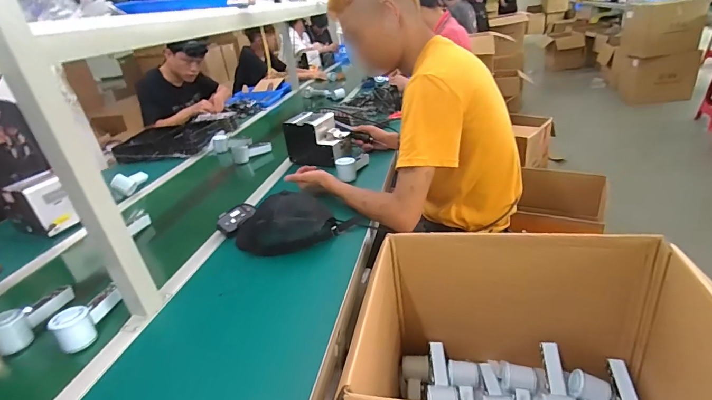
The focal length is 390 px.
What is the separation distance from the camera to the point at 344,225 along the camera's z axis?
0.886 metres

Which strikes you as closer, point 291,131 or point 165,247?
point 165,247

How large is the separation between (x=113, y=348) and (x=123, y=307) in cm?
10.8

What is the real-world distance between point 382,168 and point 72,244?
0.894m

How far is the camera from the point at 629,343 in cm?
77.0

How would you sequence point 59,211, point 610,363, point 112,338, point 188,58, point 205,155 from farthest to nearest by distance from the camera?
1. point 188,58
2. point 205,155
3. point 59,211
4. point 610,363
5. point 112,338

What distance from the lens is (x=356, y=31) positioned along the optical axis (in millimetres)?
885

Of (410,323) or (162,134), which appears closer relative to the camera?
(410,323)

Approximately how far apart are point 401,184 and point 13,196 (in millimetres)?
1016

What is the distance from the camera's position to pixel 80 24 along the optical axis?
0.667 metres

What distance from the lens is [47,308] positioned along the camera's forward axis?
744 mm

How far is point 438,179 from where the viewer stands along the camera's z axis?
95.1cm

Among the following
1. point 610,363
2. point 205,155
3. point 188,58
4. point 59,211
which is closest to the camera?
point 610,363

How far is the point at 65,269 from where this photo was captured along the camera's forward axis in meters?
1.067

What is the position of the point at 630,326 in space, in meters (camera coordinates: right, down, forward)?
(0.540, 0.248, 0.756)

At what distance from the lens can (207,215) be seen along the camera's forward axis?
1.199 metres

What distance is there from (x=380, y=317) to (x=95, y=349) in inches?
19.67

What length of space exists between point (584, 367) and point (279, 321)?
26.59 inches

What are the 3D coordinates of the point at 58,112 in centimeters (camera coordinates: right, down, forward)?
(-43.5, -12.8, 56.4)

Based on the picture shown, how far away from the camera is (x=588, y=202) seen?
5.051 ft

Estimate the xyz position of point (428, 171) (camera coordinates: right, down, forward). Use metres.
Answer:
(0.154, -0.062, 0.825)

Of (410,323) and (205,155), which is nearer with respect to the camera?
(410,323)

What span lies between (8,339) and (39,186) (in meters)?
0.508
